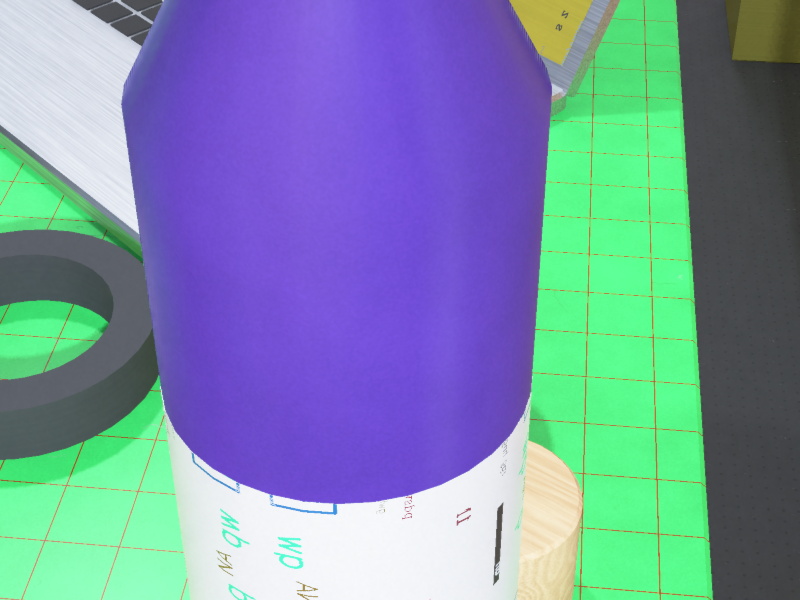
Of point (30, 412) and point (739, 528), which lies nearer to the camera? Point (30, 412).
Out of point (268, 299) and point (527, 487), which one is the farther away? Point (527, 487).
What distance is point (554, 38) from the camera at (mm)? 734 millimeters.
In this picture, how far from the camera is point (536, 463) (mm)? 486 millimeters.
